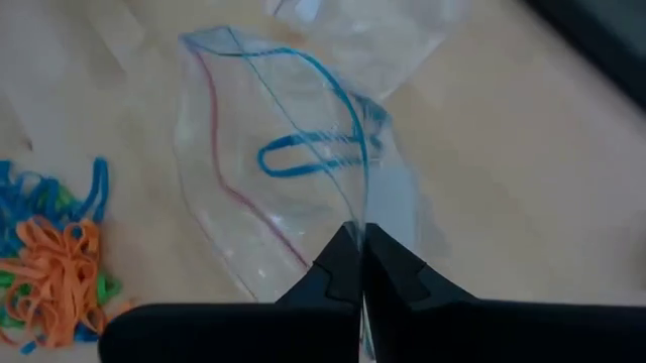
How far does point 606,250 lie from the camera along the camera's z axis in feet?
0.841

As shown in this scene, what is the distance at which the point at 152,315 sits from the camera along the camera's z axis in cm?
3.6

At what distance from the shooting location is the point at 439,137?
288mm

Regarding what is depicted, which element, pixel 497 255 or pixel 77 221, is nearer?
pixel 497 255

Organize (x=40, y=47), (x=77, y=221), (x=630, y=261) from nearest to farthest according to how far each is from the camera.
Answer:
1. (x=630, y=261)
2. (x=77, y=221)
3. (x=40, y=47)

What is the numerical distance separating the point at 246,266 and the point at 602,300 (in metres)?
0.289

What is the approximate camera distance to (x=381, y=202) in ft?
0.942

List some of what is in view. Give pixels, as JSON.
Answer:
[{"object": "clear bag", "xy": [293, 172]}]

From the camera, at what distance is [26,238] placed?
0.295m

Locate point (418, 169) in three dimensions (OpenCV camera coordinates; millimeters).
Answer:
(81, -11, 287)

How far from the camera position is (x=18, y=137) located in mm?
356

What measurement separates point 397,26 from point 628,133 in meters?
0.214

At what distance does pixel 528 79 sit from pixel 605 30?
6.7 centimetres

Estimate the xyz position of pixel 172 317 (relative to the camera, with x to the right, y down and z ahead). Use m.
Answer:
(-0.017, 0.015, 0.036)

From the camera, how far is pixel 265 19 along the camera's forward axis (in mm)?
330

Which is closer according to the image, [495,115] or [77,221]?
[495,115]

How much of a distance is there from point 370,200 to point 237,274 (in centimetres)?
13.8

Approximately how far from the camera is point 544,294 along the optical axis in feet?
0.846
